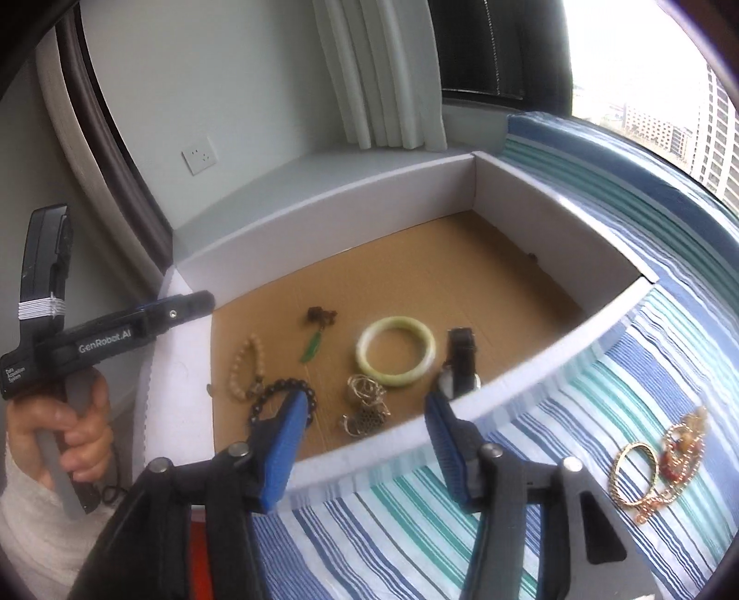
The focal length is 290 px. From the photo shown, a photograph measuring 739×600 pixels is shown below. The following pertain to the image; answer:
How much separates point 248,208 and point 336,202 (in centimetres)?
37.9

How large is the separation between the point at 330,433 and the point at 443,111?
0.768 m

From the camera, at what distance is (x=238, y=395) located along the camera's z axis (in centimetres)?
26.9

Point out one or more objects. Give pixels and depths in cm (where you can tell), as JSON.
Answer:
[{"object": "jade bangle", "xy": [397, 351]}, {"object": "watch", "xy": [462, 359], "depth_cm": 20.4}]

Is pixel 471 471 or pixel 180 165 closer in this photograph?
pixel 471 471

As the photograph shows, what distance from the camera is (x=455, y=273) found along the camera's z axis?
1.059 ft

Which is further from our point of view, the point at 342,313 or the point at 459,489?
the point at 342,313

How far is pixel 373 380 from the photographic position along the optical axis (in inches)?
9.66

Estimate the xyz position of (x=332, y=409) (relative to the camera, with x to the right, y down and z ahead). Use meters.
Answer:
(-0.034, 0.086, 0.244)

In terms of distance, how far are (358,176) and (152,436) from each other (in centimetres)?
59.2

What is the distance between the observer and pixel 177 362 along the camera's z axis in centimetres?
24.0

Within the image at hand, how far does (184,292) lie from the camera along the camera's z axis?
1.039 feet

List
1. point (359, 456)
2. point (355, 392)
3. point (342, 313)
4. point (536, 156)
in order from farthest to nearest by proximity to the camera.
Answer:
1. point (536, 156)
2. point (342, 313)
3. point (355, 392)
4. point (359, 456)

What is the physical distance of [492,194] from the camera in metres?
0.352

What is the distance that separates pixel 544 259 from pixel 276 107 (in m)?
0.815

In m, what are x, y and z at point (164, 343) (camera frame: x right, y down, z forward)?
(-0.206, 0.030, 0.229)

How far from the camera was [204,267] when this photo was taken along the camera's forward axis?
1.109ft

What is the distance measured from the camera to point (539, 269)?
30.1 cm
